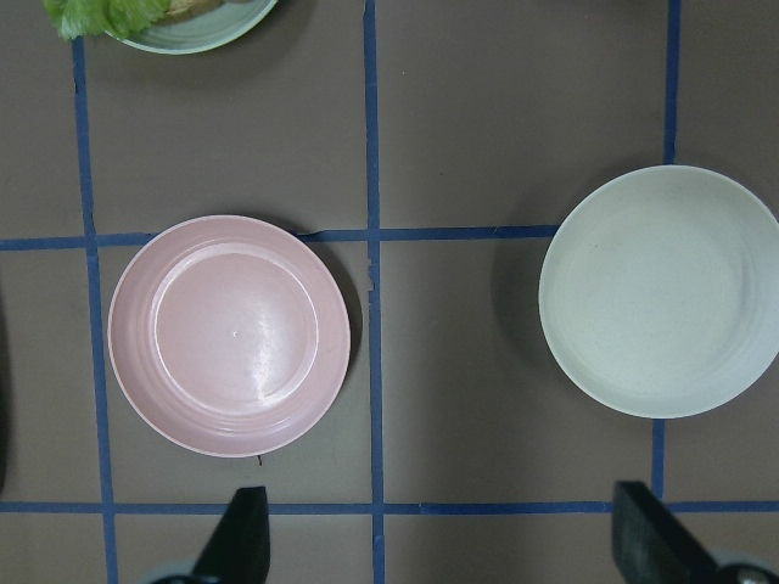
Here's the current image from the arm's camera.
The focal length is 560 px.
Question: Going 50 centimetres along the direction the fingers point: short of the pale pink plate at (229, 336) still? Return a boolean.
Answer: False

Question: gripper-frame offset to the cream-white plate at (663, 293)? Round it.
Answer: Right: 21 centimetres, then up: 2 centimetres, then forward: 31 centimetres

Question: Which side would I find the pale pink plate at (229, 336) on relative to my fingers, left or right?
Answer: Left

